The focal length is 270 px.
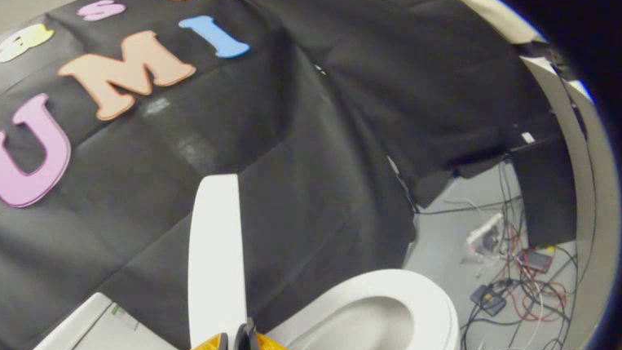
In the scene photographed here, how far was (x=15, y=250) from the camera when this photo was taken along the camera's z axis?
31.7 cm

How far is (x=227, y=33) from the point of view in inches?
33.76

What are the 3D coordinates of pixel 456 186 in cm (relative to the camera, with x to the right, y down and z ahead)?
(78.9, 1.6, 128.3)

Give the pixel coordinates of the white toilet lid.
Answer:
[215,255]

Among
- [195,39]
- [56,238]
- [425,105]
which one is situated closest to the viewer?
[56,238]

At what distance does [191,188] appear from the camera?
0.658 metres

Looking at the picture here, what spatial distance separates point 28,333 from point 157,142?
27.32 inches

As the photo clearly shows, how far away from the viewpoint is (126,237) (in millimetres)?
524

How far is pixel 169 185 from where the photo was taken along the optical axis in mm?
623

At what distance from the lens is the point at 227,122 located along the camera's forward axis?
768mm

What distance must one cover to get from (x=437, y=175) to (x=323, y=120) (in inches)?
23.87

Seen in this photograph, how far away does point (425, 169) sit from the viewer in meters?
1.120

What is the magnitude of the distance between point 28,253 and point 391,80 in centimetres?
134.4

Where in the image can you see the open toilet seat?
(427, 312)

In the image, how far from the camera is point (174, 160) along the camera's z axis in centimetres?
64.7

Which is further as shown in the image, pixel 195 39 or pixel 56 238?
pixel 195 39

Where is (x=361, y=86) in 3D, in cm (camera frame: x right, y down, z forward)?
(22.9, -42.8, 105.2)

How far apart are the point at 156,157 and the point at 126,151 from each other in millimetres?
85
